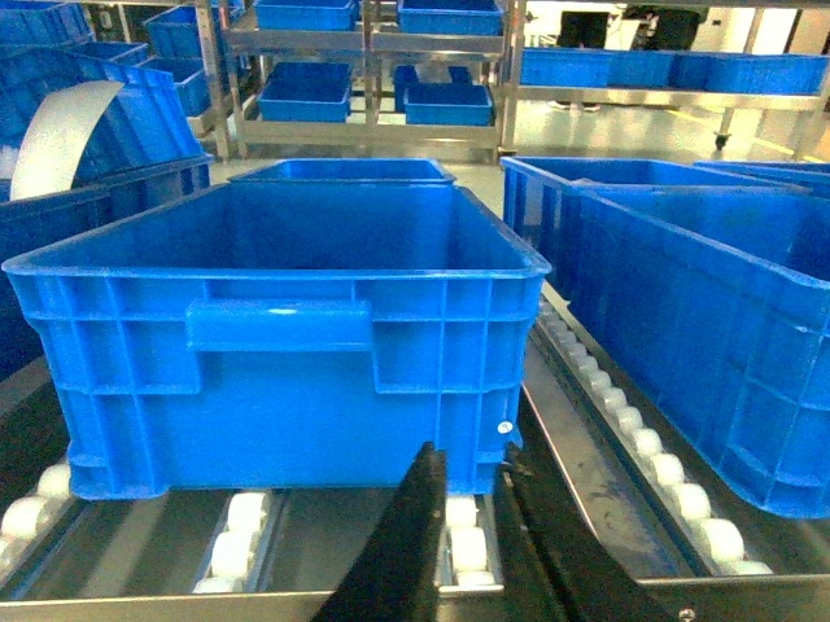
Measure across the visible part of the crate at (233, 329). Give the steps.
True size ≈ 29.9 cm
Opposite edges: (37, 332), (530, 325)
Size in the image = sqrt((530 - 37)^2 + (332 - 325)^2) = 493 px
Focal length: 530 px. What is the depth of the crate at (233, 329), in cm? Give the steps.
Depth = focal length * true size / size in the image = 530 * 29.9 / 493 = 32.1 cm
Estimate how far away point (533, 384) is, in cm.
49.0
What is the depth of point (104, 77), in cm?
77.3
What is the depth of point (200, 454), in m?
0.350
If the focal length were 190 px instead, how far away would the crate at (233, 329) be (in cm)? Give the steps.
Depth = focal length * true size / size in the image = 190 * 29.9 / 493 = 11.5 cm
